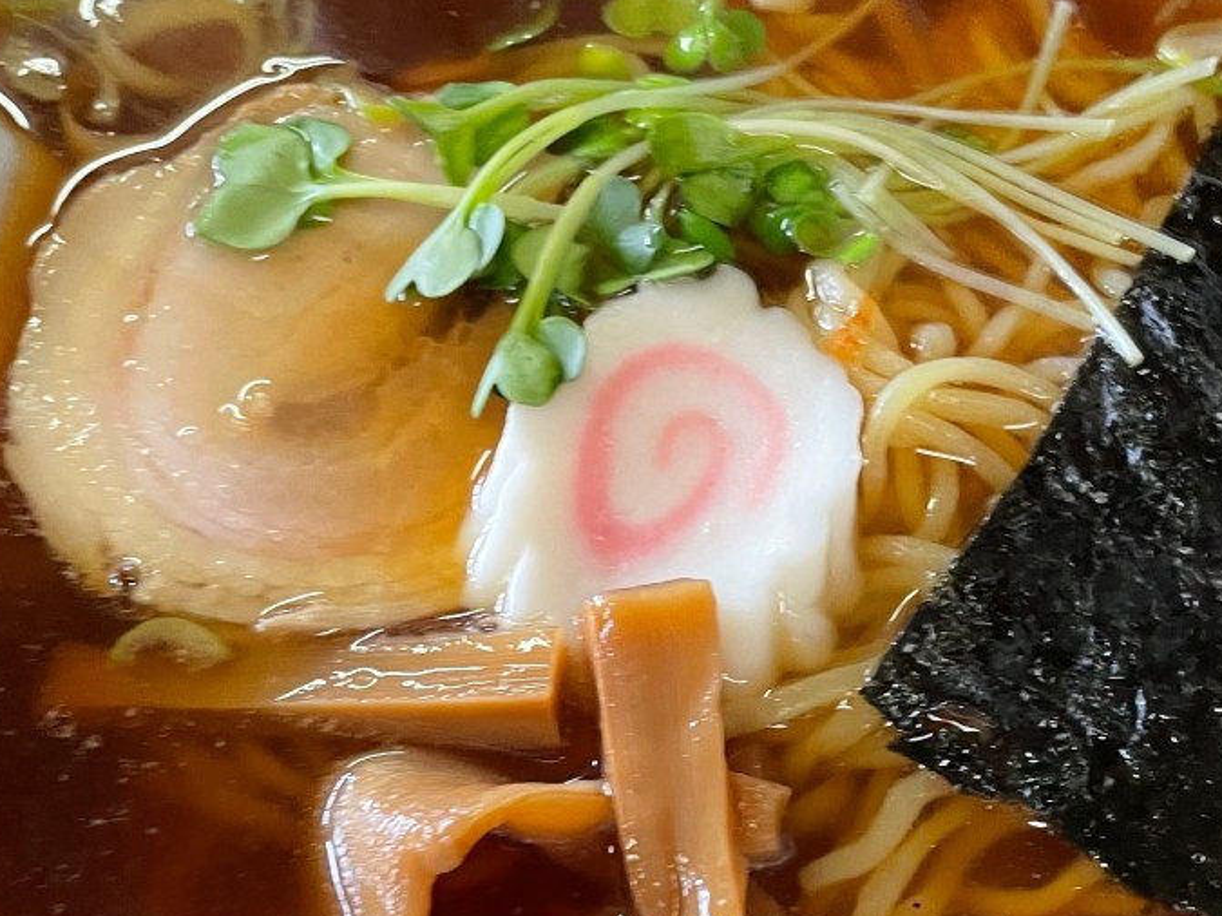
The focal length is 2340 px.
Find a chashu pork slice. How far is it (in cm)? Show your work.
Location: (248, 395)
Opposite edges: (111, 176), (390, 621)
Size in pixels = √((390 − 111)² + (621 − 176)²) = 525 px
Actual size ≈ 6.0 cm
Distance from the camera = focal length × actual size ÷ size in pixels = 2340 × 6.0 ÷ 525 = 26.7 cm
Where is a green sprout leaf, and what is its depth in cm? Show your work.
Location: (250, 216)
Opposite edges: (192, 223), (308, 210)
Size in pixels = √((308 − 192)² + (223 − 210)²) = 117 px
Actual size ≈ 1.3 cm
Distance from the camera = focal length × actual size ÷ size in pixels = 2340 × 1.3 ÷ 117 = 26.0 cm
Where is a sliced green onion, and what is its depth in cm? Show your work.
Location: (171, 643)
Opposite edges: (111, 645), (230, 647)
Size in pixels = √((230 − 111)² + (647 − 645)²) = 119 px
Actual size ≈ 1.3 cm
Distance from the camera = focal length × actual size ÷ size in pixels = 2340 × 1.3 ÷ 119 = 25.6 cm
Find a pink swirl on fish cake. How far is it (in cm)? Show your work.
Location: (676, 448)
Opposite edges: (578, 529), (757, 377)
Size in pixels = √((757 − 578)² + (529 − 377)²) = 235 px
Actual size ≈ 2.6 cm
Distance from the camera = focal length × actual size ÷ size in pixels = 2340 × 2.6 ÷ 235 = 25.9 cm
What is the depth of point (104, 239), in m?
0.274
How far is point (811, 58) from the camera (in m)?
0.292
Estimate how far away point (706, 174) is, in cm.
27.0
